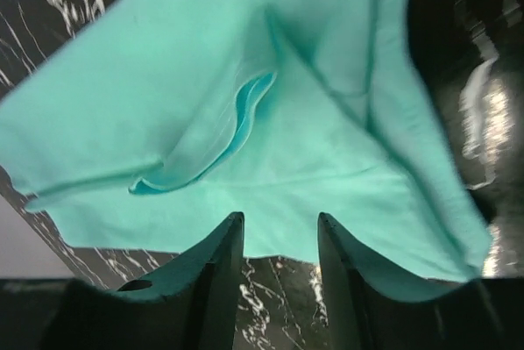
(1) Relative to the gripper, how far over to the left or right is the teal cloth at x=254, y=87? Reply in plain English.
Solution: The left/right displacement of the teal cloth at x=254, y=87 relative to the tool tip is 1.3 cm to the left.
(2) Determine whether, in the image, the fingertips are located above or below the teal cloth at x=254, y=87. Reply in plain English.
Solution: The fingertips appear below the teal cloth at x=254, y=87 in the image.
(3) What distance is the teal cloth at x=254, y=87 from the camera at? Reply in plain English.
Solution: Along the camera's viewing axis, the teal cloth at x=254, y=87 is 17.2 cm out.
